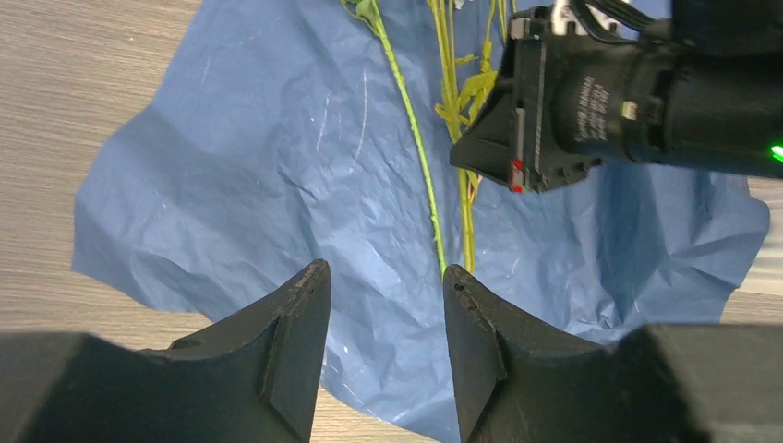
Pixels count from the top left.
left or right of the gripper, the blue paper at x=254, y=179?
Hmm, left.
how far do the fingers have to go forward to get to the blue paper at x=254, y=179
Around 15.4 cm forward.
